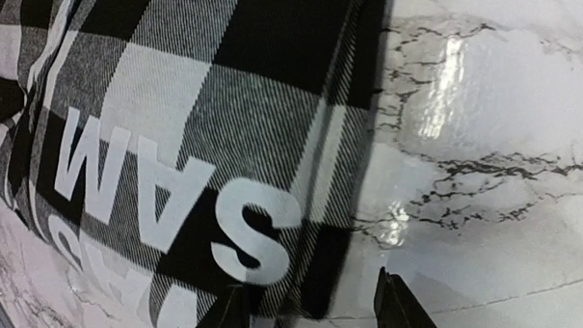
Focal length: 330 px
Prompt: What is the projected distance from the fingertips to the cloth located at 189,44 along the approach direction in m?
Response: Approx. 0.045 m.

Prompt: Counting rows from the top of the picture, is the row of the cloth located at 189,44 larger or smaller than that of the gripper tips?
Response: The row number is smaller for the cloth located at 189,44.

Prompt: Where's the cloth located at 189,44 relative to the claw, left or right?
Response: The cloth located at 189,44? left.

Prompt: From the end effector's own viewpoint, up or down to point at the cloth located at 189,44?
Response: Up, in the camera frame.

